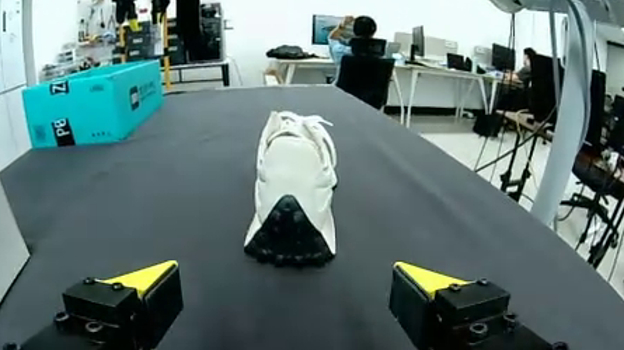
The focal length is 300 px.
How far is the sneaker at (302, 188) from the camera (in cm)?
27.3
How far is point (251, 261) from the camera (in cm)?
27.7
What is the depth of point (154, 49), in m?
2.737
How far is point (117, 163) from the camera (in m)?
0.488
